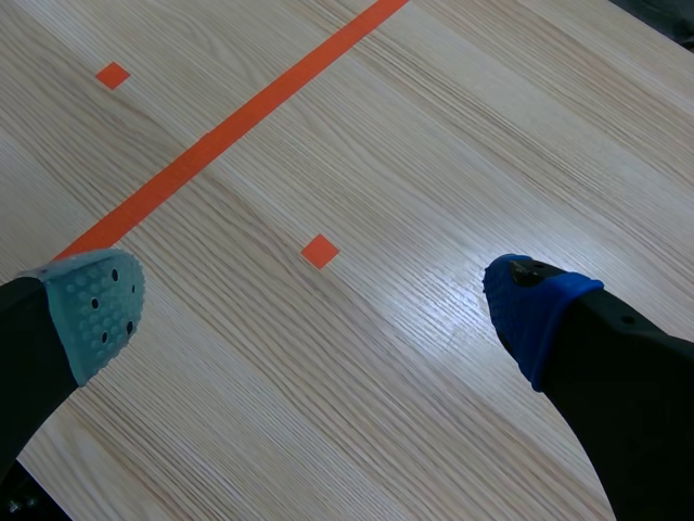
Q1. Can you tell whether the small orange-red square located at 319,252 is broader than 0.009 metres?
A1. yes

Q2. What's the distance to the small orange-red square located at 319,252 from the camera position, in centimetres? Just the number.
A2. 30.3

